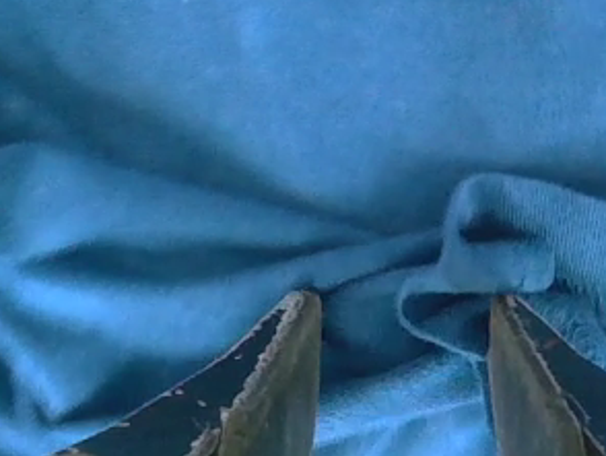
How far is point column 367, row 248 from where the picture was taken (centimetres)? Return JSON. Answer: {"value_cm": 13.9}
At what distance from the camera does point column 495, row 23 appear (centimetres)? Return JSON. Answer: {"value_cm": 12.2}
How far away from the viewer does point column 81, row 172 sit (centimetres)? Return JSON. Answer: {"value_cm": 13.8}
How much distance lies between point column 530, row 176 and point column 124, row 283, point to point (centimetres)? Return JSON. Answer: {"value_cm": 7.2}
